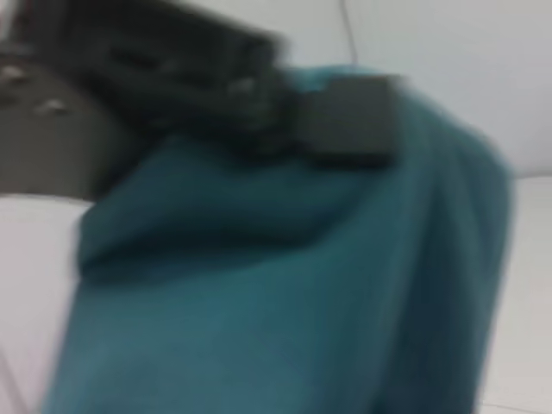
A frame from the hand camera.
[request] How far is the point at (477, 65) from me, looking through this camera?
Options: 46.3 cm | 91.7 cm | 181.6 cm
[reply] 91.7 cm
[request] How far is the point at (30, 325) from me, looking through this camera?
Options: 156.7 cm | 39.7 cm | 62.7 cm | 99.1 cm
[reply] 62.7 cm
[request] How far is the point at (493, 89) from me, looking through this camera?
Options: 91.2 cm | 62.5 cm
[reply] 91.2 cm
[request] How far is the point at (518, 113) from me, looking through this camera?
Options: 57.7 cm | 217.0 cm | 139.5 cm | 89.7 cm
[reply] 89.7 cm
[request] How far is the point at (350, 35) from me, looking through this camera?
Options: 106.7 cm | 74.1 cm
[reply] 106.7 cm
